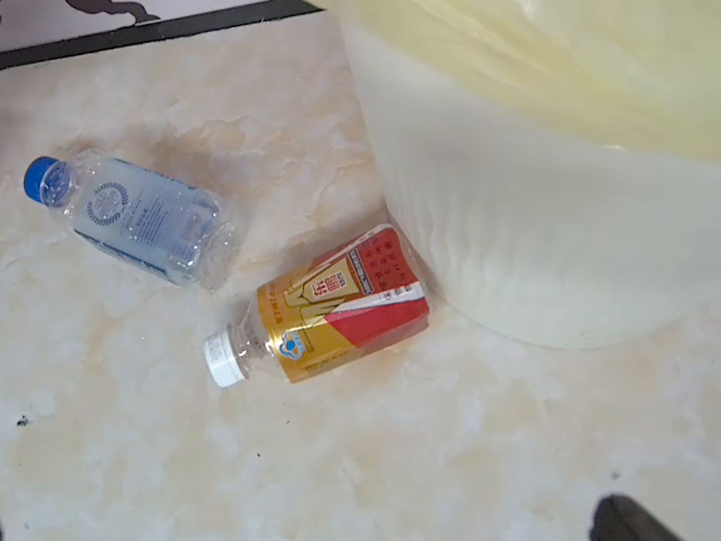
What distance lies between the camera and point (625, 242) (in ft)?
0.679

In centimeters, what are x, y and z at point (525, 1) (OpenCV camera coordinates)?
(3.1, -4.9, 11.5)

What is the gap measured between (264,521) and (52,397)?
0.164m

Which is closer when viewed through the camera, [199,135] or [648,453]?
[648,453]

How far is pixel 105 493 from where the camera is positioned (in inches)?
14.88

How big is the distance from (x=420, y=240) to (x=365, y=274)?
38mm

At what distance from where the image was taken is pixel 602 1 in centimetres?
10.8

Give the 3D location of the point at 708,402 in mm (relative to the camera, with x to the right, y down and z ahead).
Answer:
(190, 65, 368)

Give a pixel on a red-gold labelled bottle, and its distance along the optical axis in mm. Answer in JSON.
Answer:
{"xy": [326, 307], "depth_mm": 342}

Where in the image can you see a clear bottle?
(135, 219)

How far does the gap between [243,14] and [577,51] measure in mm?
449

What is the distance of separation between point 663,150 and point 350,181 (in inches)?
11.85

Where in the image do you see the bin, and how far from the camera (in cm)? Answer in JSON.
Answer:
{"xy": [577, 199], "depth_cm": 18.6}

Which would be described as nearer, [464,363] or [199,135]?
[464,363]

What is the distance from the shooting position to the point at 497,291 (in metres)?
0.309

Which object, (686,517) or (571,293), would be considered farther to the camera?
(686,517)

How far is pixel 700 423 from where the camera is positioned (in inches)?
14.40

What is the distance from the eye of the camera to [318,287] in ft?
1.138

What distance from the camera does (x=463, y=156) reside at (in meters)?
0.199

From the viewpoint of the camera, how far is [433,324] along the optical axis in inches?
15.50
